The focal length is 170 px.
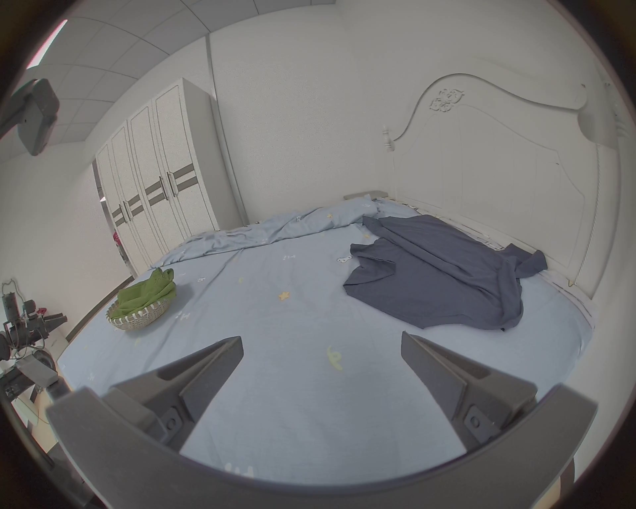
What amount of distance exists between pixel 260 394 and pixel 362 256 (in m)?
0.448

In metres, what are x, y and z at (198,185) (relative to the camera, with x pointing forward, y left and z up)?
(1.249, 1.030, 0.605)

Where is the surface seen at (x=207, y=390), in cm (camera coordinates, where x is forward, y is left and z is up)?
(5.2, 4.6, -5.7)

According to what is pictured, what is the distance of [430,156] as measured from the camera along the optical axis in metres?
0.705

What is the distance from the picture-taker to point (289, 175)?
1715 mm

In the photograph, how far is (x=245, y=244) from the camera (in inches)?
35.52

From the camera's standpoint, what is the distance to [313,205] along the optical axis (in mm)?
1854

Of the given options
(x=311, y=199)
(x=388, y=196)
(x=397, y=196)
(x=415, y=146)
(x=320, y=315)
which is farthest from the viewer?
(x=311, y=199)

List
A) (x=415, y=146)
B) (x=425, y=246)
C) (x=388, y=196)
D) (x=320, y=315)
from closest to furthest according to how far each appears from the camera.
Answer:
(x=320, y=315) → (x=425, y=246) → (x=415, y=146) → (x=388, y=196)

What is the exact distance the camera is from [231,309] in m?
0.440

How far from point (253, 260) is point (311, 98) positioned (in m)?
1.753

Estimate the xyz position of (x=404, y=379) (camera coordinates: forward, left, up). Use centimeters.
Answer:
(20.4, -13.0, -18.6)

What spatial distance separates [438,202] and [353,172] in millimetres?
1166

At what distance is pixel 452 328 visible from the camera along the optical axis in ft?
0.819

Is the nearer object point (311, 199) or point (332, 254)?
point (332, 254)

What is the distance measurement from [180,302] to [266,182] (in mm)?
1564

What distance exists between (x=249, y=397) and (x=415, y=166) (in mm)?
1216

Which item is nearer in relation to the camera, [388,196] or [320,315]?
[320,315]

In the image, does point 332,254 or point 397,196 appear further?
point 397,196

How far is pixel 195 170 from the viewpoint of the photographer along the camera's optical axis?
3.910 feet

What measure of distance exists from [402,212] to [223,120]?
1.978 metres

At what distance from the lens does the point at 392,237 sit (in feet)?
1.988

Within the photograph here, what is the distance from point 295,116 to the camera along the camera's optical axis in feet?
4.745
